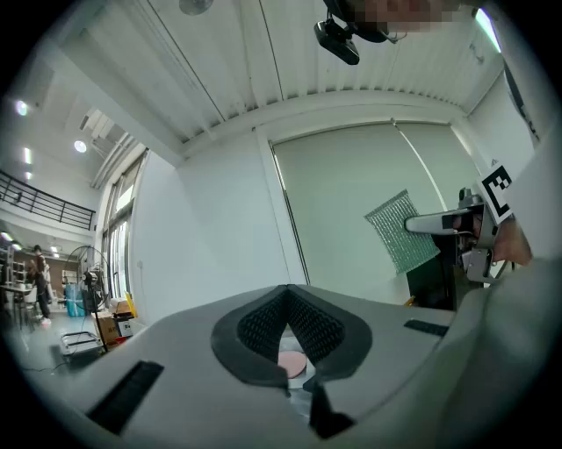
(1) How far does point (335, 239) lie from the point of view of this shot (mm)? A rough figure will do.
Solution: 1081
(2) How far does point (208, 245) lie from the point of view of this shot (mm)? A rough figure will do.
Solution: 1041
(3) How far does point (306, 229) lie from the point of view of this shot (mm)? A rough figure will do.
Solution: 1141
